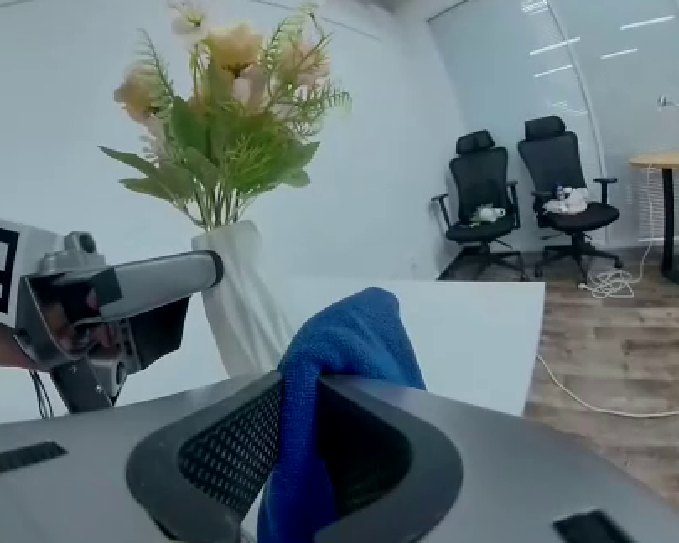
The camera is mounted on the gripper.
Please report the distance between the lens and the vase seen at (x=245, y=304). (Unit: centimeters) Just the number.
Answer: 17
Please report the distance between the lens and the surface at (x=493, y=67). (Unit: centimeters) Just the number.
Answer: 165
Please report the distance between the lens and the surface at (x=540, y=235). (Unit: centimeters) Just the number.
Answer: 197
